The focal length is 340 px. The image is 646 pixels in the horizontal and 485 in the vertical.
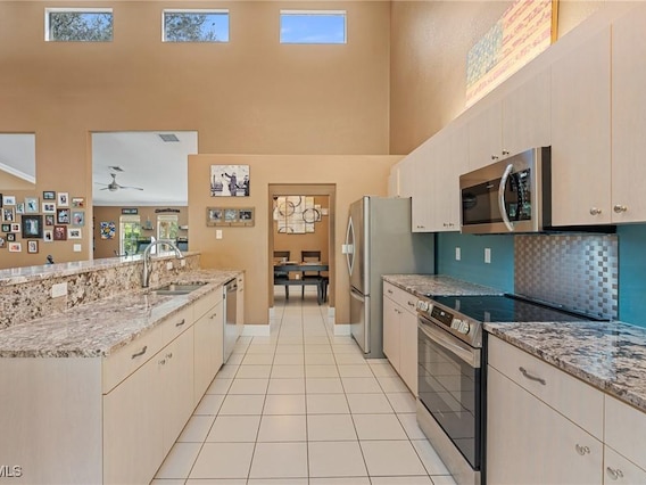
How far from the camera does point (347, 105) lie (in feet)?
18.7

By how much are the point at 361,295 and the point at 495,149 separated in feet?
7.16

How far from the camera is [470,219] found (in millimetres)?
2388

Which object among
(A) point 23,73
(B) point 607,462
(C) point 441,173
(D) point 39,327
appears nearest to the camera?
(B) point 607,462

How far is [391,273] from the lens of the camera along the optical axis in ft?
12.3

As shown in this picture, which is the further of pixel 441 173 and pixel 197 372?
pixel 441 173

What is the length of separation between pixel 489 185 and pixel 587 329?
3.07ft

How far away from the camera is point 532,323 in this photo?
1.66 m

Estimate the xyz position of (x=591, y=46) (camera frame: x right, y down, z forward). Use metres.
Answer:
(1.09, -0.80, 1.45)

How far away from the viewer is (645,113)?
4.04 feet

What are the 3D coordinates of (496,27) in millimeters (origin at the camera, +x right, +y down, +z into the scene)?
(1331, -1654, 2704)

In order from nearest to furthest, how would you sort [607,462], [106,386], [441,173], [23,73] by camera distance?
1. [607,462]
2. [106,386]
3. [441,173]
4. [23,73]

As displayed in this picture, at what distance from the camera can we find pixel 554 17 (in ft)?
6.80

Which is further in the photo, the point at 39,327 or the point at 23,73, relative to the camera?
the point at 23,73

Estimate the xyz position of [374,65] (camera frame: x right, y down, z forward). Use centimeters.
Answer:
(84, -293, 571)

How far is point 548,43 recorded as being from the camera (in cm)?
209

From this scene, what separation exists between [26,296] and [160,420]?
0.91 metres

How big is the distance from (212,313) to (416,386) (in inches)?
69.1

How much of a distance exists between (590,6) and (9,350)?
3.05m

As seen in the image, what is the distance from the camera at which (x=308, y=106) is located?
5.64 meters

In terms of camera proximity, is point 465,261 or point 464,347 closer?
point 464,347

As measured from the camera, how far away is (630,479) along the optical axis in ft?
3.15

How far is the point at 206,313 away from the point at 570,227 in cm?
246
